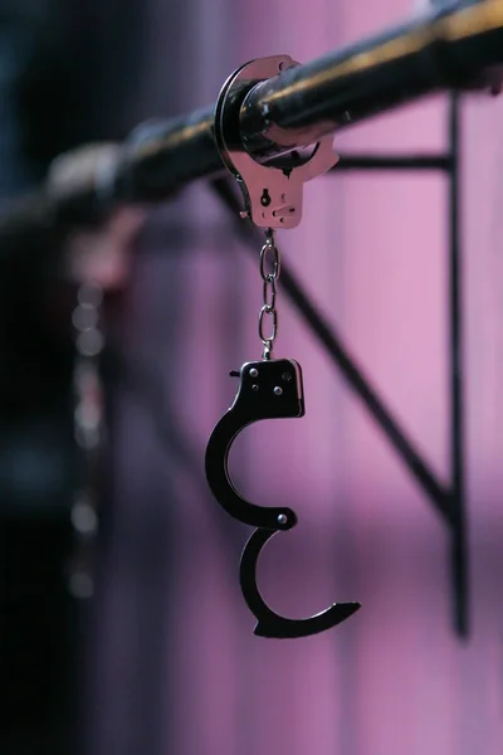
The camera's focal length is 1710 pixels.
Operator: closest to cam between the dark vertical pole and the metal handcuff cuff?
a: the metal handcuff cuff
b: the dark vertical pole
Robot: a: the metal handcuff cuff
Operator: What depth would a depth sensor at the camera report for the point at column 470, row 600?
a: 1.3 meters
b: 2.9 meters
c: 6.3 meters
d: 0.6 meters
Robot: a: 1.3 meters
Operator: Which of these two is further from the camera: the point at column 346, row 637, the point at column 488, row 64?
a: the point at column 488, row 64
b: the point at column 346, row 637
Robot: b: the point at column 346, row 637
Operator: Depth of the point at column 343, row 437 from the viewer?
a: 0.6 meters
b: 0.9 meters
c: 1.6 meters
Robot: c: 1.6 meters
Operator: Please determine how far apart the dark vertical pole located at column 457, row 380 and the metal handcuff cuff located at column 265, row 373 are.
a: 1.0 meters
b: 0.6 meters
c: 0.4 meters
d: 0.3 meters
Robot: c: 0.4 meters
